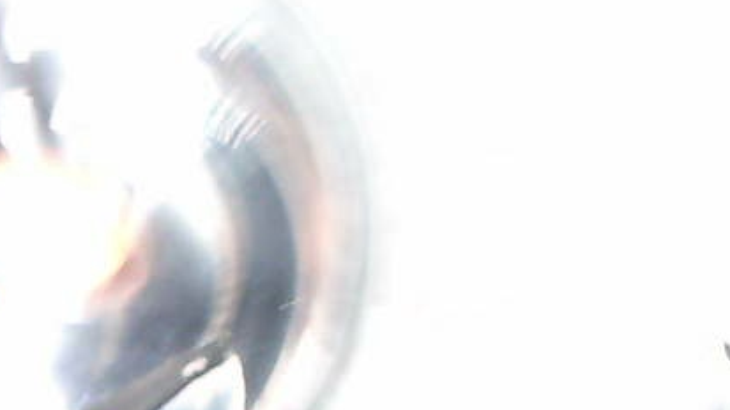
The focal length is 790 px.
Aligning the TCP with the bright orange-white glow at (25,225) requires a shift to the left.
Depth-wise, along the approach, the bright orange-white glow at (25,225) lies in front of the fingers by 186 mm.
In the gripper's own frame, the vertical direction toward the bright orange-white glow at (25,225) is down.
